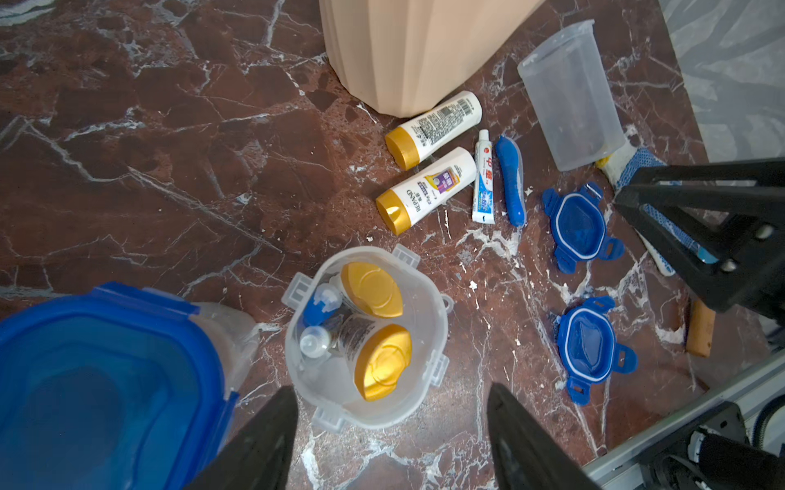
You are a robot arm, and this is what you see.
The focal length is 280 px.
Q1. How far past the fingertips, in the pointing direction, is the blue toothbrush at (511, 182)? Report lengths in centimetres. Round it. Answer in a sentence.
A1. Moving straight along its axis, the tool tip reaches the level of the blue toothbrush at (511, 182) after 27 centimetres.

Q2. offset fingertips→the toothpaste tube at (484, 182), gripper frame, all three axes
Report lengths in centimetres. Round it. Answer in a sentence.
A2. To touch the toothpaste tube at (484, 182), the robot must shift its gripper 11 centimetres to the right, 0 centimetres up and 25 centimetres forward.

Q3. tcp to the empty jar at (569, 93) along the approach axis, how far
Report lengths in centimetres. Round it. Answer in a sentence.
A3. The approach-axis offset between the TCP and the empty jar at (569, 93) is 30 centimetres.

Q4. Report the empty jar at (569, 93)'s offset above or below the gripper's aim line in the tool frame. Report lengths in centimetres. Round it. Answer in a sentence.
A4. Measured in the wrist cam image, the empty jar at (569, 93)'s vertical distance from the end effector's aim line is 9 centimetres up.

